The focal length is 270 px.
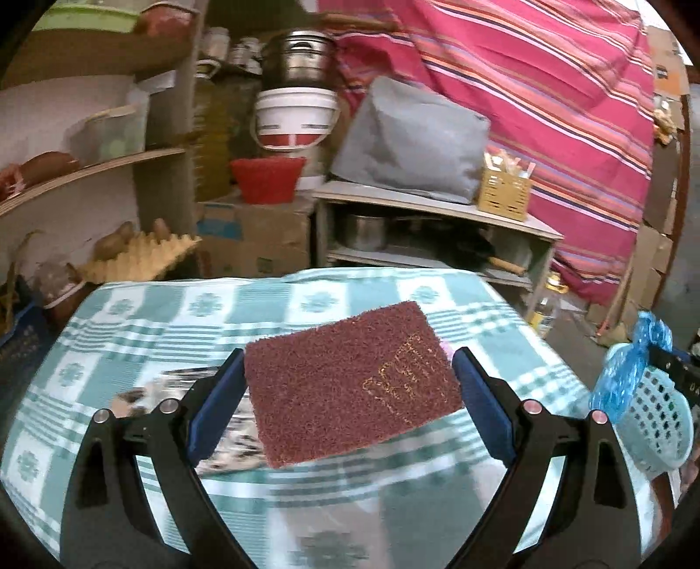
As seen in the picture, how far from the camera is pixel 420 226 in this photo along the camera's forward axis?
101.5 cm

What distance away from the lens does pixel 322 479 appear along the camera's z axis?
160 mm

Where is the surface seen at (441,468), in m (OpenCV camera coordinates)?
(0.073, 0.152, 0.168)

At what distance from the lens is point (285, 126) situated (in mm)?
775

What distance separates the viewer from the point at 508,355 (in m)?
0.281

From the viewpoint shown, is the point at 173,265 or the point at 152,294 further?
the point at 173,265

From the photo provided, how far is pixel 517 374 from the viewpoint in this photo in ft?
0.833

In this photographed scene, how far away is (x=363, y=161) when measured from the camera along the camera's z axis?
33.41 inches

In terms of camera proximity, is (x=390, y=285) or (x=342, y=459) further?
(x=390, y=285)

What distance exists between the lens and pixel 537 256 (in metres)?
0.721

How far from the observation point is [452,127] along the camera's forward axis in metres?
0.656

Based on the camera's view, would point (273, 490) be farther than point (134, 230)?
No

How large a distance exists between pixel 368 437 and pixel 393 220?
838mm

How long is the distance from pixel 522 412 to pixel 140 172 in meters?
0.964

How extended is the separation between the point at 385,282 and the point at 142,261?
1.920ft

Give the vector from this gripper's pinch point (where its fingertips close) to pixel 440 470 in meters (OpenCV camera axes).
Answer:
(0.072, 0.117, 0.035)

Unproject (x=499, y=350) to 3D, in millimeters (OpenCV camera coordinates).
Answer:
(185, 89, 290)

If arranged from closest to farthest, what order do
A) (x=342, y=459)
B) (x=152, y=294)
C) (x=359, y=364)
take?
(x=359, y=364), (x=342, y=459), (x=152, y=294)

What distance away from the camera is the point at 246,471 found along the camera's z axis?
0.157 m

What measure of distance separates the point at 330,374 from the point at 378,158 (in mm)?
832

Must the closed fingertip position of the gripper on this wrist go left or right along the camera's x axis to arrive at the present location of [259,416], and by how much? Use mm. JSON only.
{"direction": "left", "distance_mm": 34}

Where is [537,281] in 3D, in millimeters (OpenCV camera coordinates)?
(615, 8, 731)

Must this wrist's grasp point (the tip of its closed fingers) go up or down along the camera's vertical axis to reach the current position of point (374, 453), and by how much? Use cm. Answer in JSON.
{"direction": "down", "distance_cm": 10.4}

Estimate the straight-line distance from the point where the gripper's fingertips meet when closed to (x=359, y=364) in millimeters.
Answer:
28

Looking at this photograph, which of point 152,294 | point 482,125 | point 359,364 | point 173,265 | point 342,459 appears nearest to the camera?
point 359,364

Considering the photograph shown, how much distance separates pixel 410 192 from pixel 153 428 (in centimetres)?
83.3

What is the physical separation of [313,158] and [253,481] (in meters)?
0.913
